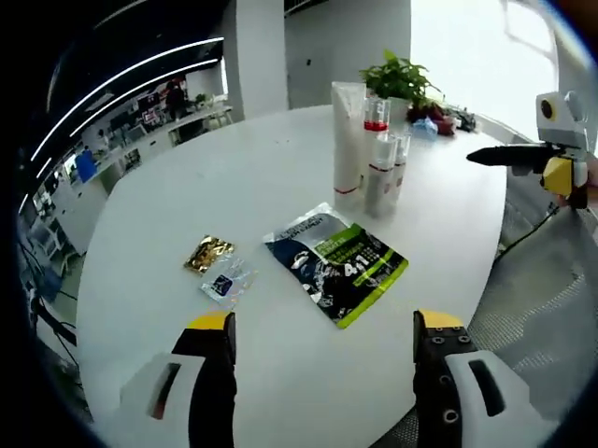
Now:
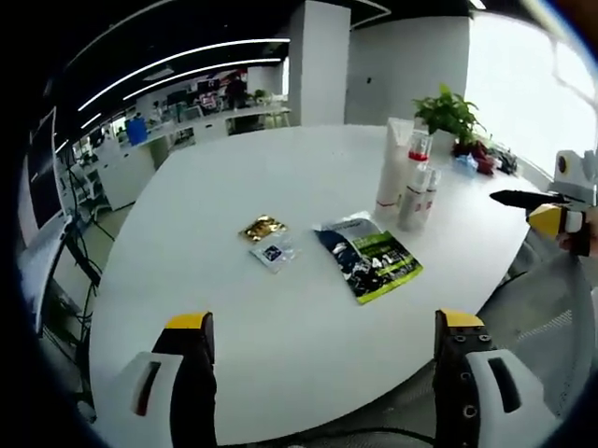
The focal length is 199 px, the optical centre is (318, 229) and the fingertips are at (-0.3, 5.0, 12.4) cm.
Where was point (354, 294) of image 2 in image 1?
[329, 317]
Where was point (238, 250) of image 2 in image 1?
[185, 289]
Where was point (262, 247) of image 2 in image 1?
[210, 280]
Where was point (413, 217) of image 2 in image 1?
[383, 200]
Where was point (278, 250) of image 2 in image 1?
[228, 279]
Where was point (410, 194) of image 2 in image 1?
[375, 174]
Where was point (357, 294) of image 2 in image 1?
[332, 316]
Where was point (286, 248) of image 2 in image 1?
[237, 275]
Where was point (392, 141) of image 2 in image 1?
[342, 111]
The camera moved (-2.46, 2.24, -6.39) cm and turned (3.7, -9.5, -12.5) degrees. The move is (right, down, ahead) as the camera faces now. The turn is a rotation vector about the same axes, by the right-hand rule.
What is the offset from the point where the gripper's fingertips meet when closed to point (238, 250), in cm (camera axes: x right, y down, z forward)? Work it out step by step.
Match in image 1: (185, 289)
Lens distortion: too large to triangulate
Estimated depth ≈ 29.5 cm
Right of the camera ≈ -12.7 cm
Down from the camera ≈ 3.4 cm
Offset = (right, down, depth) − fingertips = (-12.7, 3.4, 29.5) − (-0.3, 5.0, 12.4) = (-12.4, -1.6, 17.1) cm
Is that point where the fingertips would close? no
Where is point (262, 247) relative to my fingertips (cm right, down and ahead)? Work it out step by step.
Match in image 1: (210, 280)
Lens distortion: too large to triangulate
Estimated depth ≈ 30.1 cm
Right of the camera ≈ -8.9 cm
Down from the camera ≈ 2.9 cm
Offset = (right, down, depth) − fingertips = (-8.9, 2.9, 30.1) − (-0.3, 5.0, 12.4) = (-8.6, -2.1, 17.7) cm
Is that point where the fingertips would close? no
